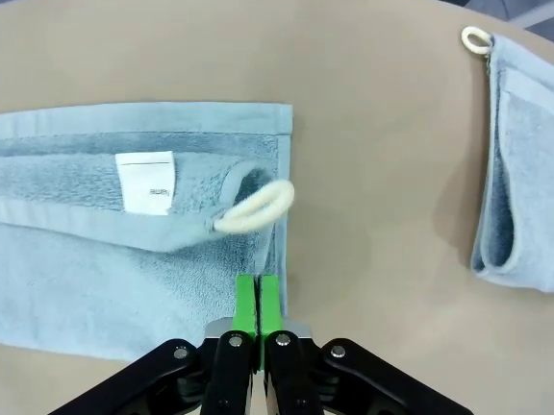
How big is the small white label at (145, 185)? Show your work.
Physical size ≈ 3.5 cm
Opposite edges: (144, 153), (147, 213)
Apparent size = sqrt((147 - 144)^2 + (213 - 153)^2) = 60 px
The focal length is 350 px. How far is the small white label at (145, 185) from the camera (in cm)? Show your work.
Depth = focal length * physical size / apparent size = 350 * 3.5 / 60 = 20.4 cm
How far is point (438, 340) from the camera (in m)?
0.225
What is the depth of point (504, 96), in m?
0.190
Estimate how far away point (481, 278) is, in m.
0.222
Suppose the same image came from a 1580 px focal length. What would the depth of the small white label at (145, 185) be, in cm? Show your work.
Depth = focal length * physical size / apparent size = 1580 * 3.5 / 60 = 92.2 cm
